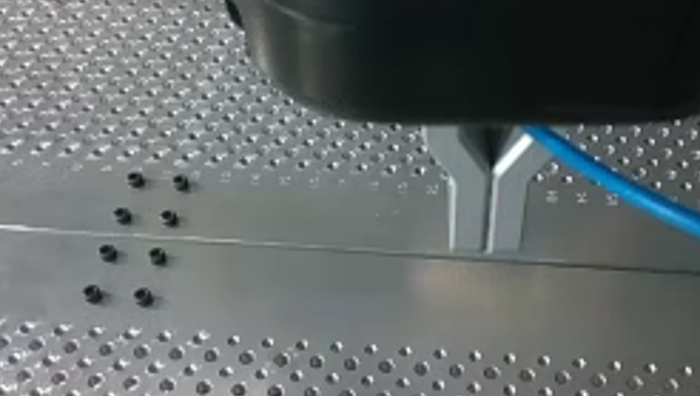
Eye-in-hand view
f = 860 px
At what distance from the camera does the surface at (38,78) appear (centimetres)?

66.0 centimetres

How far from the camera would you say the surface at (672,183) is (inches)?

22.4 inches

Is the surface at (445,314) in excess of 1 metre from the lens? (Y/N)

N

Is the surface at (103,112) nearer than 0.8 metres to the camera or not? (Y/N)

Y

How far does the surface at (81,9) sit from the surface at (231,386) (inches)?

14.4 inches

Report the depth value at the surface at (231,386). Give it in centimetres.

49.1 centimetres

